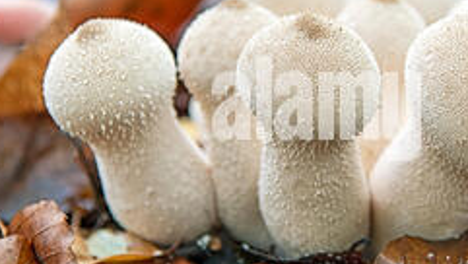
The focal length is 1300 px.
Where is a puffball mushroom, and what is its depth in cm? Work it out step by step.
Pixel: (228, 111)
Opposite edges: (216, 6), (245, 241)
Size in pixels = sqrt((245 - 216)**2 + (241 - 6)**2) = 237 px
Actual size ~ 4.9 cm
Distance from the camera = focal length * actual size / size in pixels = 1300 * 4.9 / 237 = 26.9 cm
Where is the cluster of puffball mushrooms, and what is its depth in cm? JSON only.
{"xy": [317, 148], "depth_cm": 25.0}
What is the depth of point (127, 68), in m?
0.250
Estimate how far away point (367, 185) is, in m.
0.274
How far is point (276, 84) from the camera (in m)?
0.237
